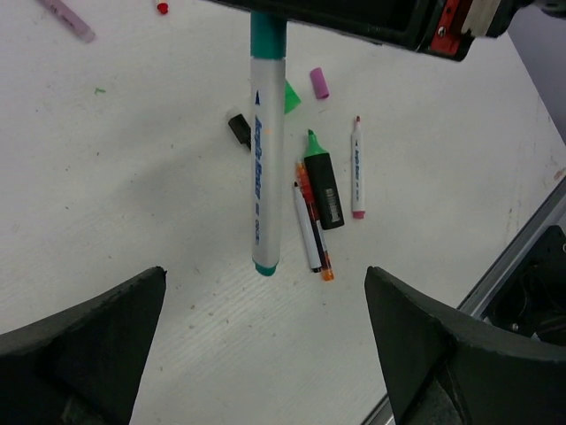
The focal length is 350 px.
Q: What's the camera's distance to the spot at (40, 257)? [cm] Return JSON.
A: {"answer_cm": 24.0}
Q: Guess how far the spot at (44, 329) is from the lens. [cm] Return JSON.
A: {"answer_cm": 8.2}
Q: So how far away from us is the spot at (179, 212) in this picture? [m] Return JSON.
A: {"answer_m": 0.286}
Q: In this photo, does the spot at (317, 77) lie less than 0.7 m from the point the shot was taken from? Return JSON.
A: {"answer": true}
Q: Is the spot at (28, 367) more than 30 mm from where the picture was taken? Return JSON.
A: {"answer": true}
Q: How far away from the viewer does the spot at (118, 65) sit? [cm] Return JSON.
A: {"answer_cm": 28.2}
